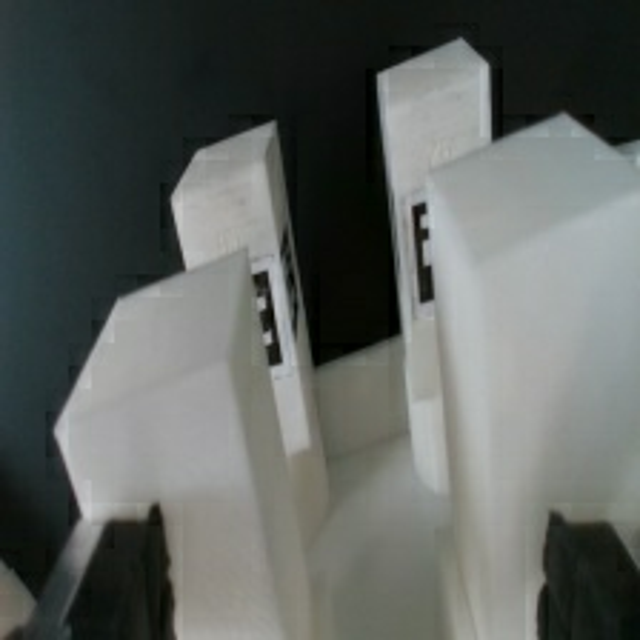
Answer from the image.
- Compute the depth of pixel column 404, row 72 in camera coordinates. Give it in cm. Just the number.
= 16.5
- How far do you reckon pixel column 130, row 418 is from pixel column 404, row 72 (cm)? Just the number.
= 11.9
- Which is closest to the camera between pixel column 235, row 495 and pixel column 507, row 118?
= pixel column 235, row 495
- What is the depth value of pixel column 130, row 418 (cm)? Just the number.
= 8.7
